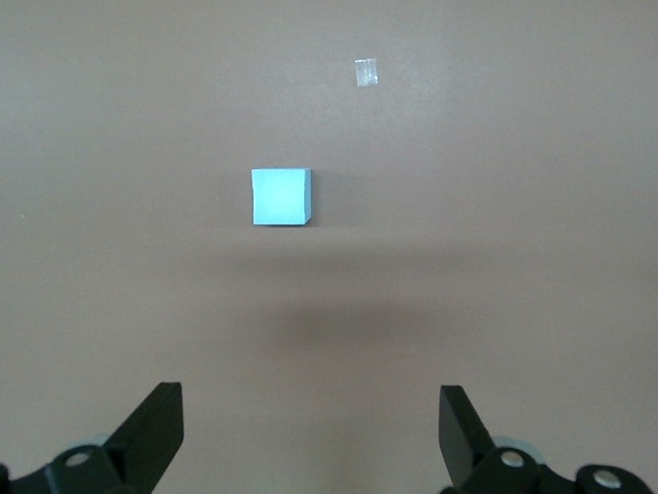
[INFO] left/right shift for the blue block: Left: 5 cm
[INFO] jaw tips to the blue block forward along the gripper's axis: 33 cm
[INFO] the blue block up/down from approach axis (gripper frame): Up: 8 cm
